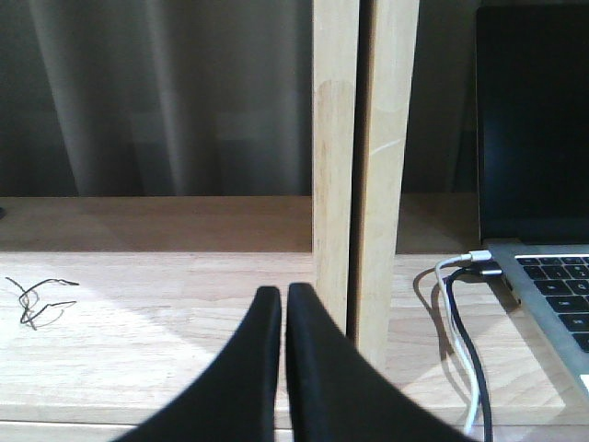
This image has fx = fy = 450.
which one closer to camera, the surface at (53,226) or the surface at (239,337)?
That would be the surface at (239,337).
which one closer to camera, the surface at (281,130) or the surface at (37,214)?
That would be the surface at (37,214).
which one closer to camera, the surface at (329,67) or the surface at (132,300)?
That would be the surface at (329,67).
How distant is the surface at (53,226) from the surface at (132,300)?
The distance is about 0.182 m.
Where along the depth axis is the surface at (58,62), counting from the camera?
Close to 0.573 m.
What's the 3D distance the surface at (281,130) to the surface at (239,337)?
Approximately 0.533 m.
